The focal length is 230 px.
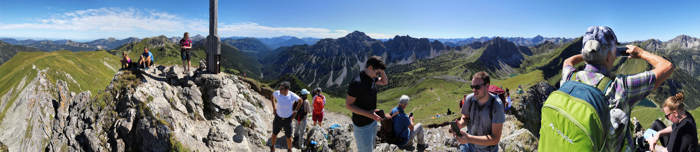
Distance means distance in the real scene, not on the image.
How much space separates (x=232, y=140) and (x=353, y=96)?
792cm

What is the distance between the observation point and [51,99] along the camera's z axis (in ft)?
45.2

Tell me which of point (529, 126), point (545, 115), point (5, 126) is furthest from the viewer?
point (529, 126)

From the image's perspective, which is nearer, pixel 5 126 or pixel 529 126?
pixel 5 126

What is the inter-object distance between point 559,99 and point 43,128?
20.5 metres

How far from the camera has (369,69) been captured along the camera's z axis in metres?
4.86

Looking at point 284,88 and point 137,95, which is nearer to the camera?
point 284,88

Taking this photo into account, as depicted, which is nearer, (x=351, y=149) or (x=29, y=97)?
(x=351, y=149)

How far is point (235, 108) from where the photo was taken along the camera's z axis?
12805 millimetres

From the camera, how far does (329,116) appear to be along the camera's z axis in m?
37.6

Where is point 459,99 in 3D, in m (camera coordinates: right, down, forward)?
(36.00, 7.83, 75.94)

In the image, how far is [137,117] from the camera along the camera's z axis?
9695 mm

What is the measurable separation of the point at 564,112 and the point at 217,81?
540 inches

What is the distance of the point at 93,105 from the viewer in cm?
1020

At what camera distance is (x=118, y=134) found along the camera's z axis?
9641 mm

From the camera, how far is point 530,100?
131ft

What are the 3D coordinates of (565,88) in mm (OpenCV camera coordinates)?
(2060, 115, 2209)

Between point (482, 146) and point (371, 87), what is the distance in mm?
2336

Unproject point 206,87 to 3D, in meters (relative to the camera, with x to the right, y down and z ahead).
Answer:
(-7.68, 0.61, 12.36)

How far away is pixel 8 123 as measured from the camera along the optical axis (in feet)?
61.1

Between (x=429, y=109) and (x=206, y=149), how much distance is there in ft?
239

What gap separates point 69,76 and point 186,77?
29.6 m

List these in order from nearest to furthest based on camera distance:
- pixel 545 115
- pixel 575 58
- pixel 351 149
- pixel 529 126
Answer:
pixel 545 115 → pixel 575 58 → pixel 351 149 → pixel 529 126
